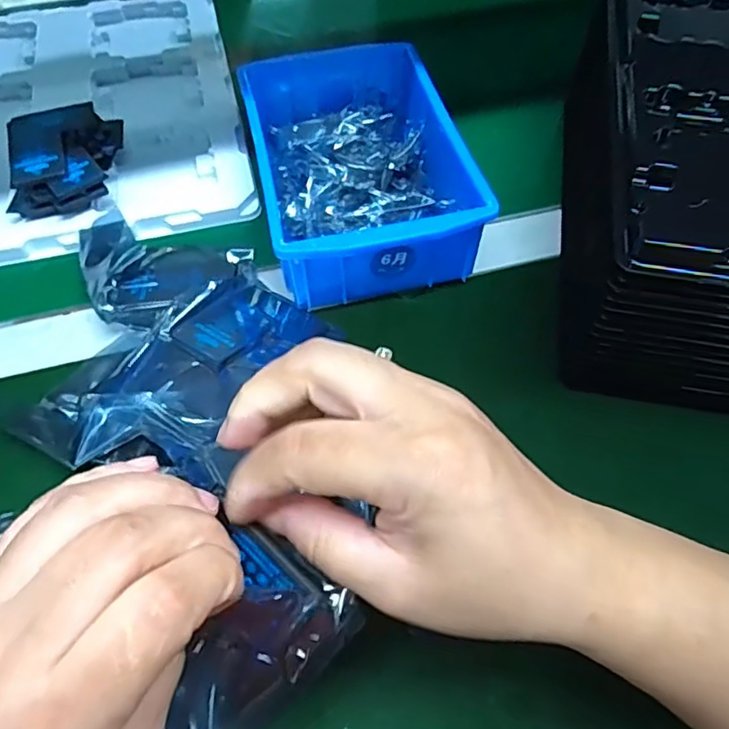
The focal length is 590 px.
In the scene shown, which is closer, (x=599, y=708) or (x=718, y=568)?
(x=718, y=568)

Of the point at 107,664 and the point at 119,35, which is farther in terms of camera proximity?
the point at 119,35

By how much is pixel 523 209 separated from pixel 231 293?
0.224 meters

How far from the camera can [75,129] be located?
426mm

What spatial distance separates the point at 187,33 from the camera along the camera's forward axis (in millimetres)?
552

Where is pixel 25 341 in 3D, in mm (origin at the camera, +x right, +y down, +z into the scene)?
(-217, -14, 375)

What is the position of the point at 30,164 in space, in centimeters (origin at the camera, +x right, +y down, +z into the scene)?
(-22.8, -13.7, 40.0)

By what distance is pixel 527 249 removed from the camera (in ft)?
1.332

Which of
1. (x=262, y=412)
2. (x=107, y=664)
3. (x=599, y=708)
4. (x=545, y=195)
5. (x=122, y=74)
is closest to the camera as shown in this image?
(x=107, y=664)

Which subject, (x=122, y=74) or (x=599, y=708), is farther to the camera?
(x=122, y=74)

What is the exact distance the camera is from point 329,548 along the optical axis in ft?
0.592

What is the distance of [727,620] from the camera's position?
0.182 m

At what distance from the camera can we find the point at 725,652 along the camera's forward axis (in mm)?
180

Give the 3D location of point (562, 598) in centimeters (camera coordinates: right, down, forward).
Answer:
(5.8, 6.9, 17.2)

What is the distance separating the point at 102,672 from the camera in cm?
13.7

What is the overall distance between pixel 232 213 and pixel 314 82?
12.3 cm

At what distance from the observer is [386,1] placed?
0.639 meters

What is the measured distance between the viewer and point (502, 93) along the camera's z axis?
518mm

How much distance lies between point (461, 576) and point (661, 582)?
69 mm

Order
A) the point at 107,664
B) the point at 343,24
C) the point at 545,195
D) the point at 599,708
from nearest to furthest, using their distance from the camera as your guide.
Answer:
the point at 107,664, the point at 599,708, the point at 545,195, the point at 343,24

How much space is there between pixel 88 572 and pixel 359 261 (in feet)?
0.808

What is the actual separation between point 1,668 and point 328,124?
38.2cm

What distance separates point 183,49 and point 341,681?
0.530 meters
